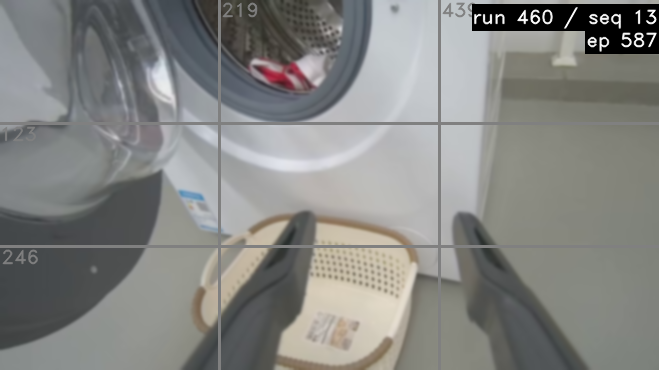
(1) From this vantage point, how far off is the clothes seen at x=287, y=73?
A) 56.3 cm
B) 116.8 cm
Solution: A)
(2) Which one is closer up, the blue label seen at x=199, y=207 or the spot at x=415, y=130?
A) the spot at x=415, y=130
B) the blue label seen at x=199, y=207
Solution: A)
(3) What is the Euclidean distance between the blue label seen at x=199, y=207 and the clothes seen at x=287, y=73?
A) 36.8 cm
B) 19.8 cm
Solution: A)
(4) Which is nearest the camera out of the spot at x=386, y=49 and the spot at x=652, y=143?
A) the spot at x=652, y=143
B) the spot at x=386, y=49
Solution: B)
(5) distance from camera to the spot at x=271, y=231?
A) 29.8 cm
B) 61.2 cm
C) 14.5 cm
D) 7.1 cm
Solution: B)
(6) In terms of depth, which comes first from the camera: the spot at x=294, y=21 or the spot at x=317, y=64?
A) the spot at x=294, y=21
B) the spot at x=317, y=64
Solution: B)
